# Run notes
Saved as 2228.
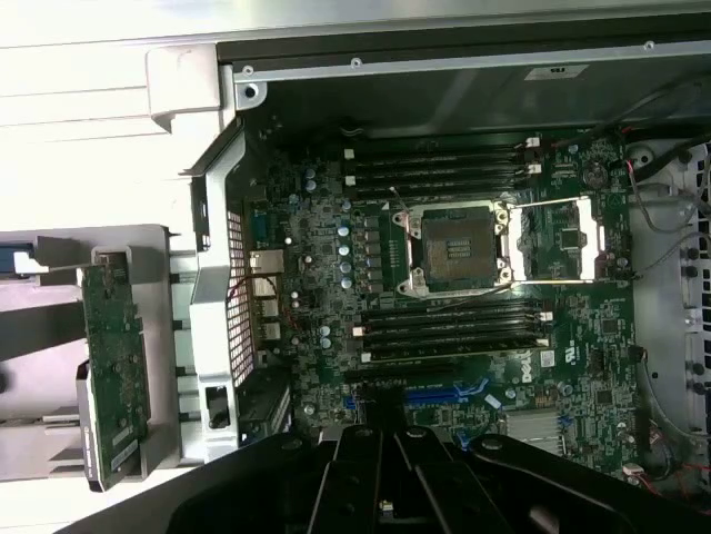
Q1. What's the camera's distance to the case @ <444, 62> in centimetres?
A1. 20

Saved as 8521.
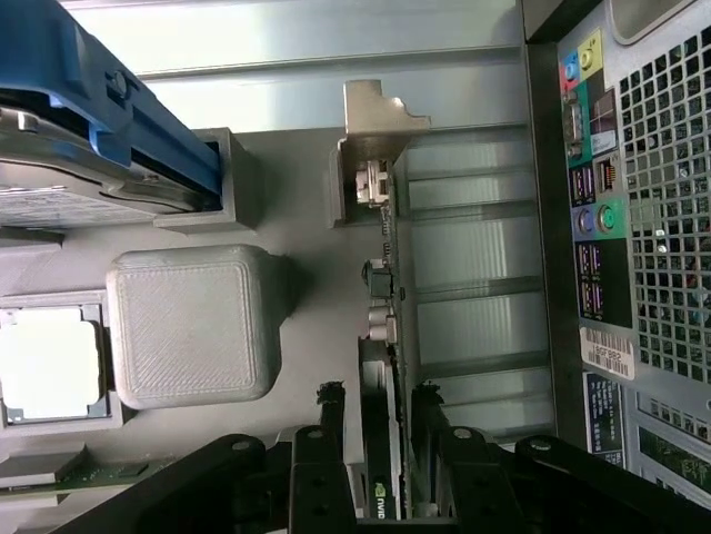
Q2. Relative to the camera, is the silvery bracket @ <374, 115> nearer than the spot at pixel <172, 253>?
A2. no

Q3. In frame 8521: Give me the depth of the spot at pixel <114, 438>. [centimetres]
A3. 21

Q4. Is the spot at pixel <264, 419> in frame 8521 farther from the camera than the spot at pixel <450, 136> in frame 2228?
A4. no

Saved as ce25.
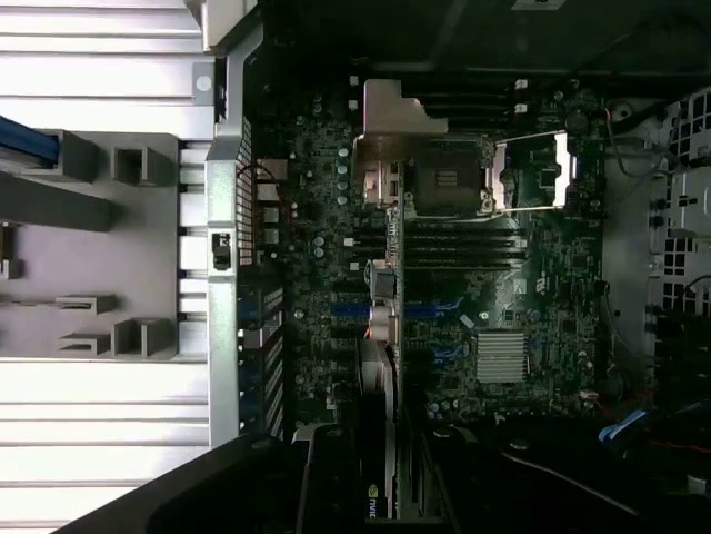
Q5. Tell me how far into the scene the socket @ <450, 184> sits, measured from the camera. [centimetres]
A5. 38

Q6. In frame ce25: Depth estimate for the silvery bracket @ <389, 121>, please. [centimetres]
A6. 11

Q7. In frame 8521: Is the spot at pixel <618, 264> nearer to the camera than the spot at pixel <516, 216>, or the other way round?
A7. spot at pixel <618, 264>

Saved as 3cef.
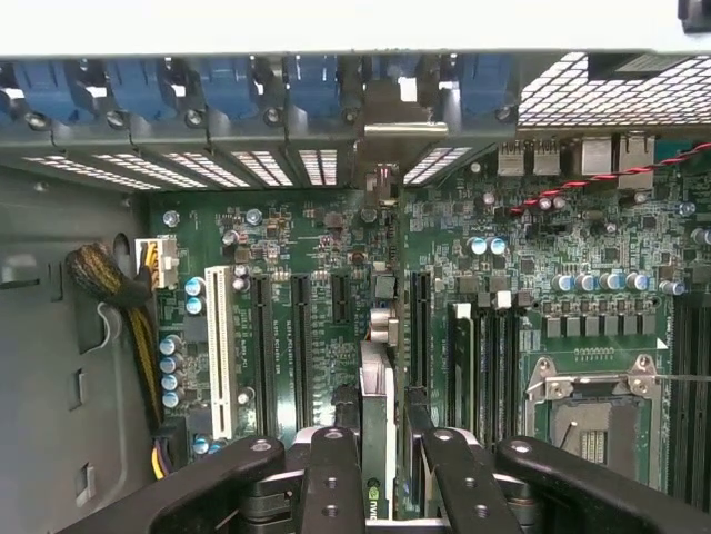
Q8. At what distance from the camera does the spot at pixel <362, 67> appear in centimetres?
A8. 11

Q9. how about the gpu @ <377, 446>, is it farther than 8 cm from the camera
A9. yes

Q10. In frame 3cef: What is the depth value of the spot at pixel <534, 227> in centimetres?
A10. 23

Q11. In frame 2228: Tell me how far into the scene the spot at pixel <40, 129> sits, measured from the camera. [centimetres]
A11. 37

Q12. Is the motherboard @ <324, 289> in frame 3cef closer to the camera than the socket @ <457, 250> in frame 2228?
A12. yes

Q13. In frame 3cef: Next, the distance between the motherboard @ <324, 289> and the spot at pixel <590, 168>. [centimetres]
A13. 14

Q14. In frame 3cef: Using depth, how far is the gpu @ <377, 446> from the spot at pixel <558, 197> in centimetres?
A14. 16

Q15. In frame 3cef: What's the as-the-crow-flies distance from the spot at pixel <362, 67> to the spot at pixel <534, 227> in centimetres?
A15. 15

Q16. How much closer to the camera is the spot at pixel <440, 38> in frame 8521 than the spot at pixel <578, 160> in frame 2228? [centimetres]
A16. 13

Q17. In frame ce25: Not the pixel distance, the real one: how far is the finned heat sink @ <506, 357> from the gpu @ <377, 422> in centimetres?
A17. 28

